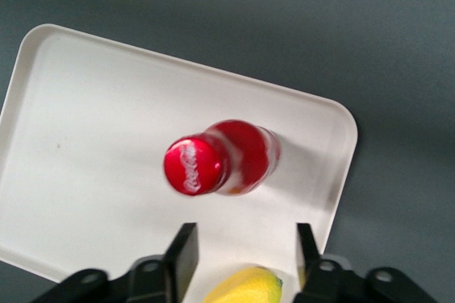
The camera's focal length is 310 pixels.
The TCP must translate sideways to align with the tray at 89,139, by 18.2 cm left.
To be aimed dead at the tray at 89,139, I should move in my camera view up.
The along-axis distance from the fingertips to the tray at 89,139 works out to 19.0 cm.
